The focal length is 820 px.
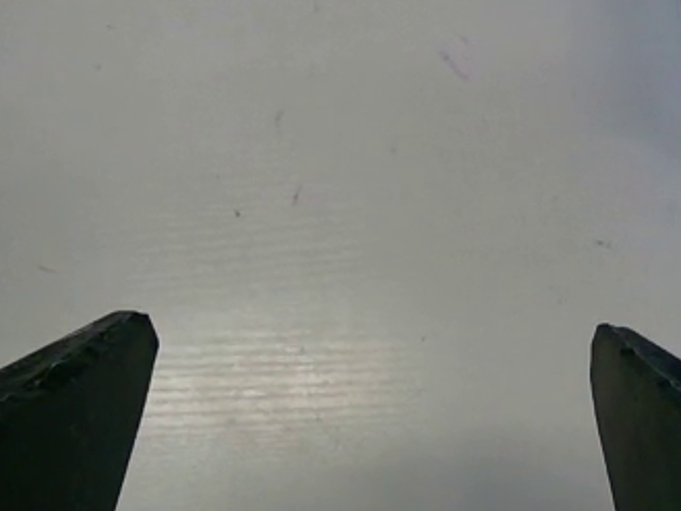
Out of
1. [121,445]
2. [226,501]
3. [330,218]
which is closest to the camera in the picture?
[121,445]

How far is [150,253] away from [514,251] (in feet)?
0.538

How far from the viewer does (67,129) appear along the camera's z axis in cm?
38.4

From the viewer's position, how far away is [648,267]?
1.193 feet

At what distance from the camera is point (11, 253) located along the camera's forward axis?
0.372 metres

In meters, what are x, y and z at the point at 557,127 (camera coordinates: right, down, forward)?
(0.103, -0.061, 0.379)

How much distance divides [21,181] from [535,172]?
23.5cm

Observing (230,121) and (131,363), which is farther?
(230,121)

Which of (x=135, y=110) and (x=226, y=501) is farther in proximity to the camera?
(x=135, y=110)

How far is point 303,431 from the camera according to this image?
1.155 ft

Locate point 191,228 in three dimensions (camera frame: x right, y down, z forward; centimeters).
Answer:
(-6.7, -1.2, 37.3)

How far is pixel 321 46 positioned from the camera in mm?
391

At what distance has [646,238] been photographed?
0.367 meters

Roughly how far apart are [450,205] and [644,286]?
0.315ft

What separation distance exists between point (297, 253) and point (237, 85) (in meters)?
0.086

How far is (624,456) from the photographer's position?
0.124 m

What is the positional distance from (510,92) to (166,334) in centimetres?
19.4

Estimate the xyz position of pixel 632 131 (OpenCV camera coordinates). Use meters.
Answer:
(0.139, -0.059, 0.378)

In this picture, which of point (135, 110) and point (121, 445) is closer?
point (121, 445)

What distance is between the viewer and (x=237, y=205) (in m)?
0.374

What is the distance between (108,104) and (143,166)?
35 mm

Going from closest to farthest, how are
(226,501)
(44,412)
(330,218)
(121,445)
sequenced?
1. (44,412)
2. (121,445)
3. (226,501)
4. (330,218)

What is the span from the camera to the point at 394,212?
372 millimetres
